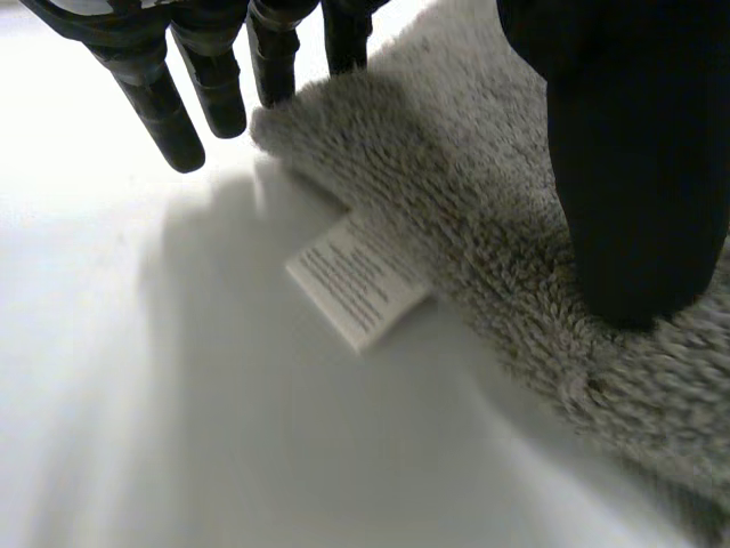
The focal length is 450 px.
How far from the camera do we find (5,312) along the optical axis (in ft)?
0.550
